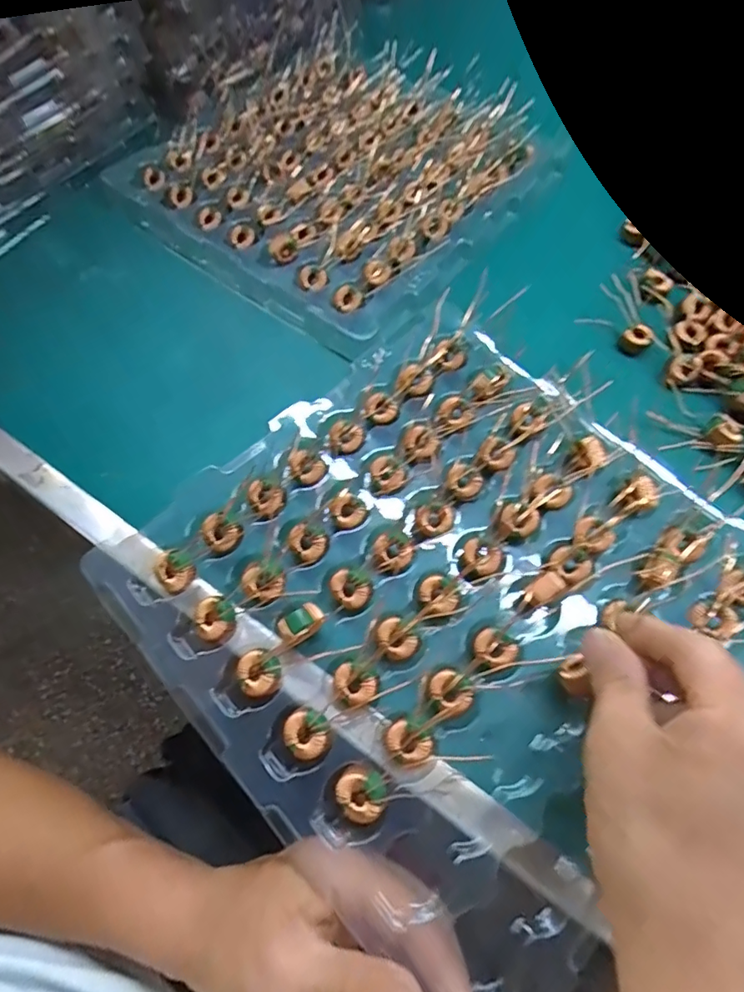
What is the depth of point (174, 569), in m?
0.267
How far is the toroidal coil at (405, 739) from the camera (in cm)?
23.8
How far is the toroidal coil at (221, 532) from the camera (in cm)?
28.1
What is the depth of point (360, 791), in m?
0.222
